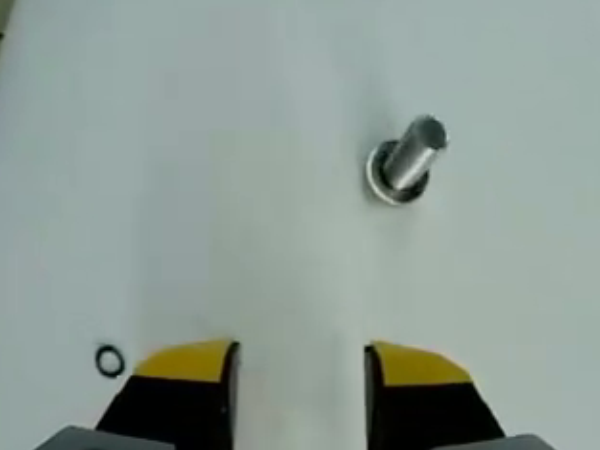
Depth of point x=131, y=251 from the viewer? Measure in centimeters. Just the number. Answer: 21.0
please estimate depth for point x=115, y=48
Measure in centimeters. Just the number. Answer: 23.8
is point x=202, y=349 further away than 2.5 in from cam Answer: yep
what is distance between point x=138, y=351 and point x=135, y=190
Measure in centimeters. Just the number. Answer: 9.0
